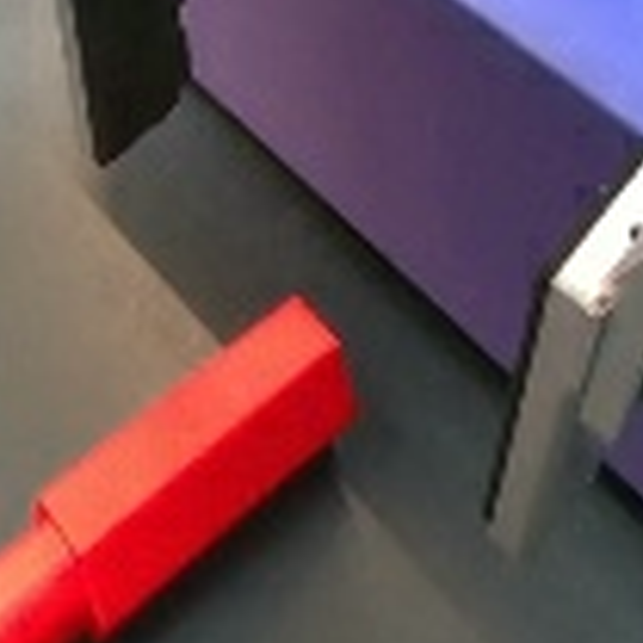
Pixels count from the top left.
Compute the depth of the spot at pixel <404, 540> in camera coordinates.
17.4 cm
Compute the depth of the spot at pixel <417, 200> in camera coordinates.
19.5 cm
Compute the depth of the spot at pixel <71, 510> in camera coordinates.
14.8 cm
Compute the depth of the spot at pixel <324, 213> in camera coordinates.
22.1 cm
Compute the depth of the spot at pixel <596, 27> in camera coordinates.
16.7 cm
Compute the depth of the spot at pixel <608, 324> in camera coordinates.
11.0 cm
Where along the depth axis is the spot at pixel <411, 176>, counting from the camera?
19.4 cm
